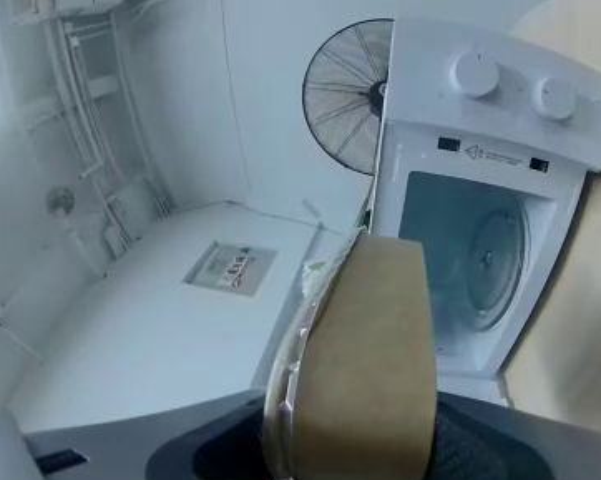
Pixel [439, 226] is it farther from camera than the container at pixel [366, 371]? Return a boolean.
true
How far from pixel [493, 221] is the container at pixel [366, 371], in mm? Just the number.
429
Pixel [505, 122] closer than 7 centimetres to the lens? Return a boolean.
false
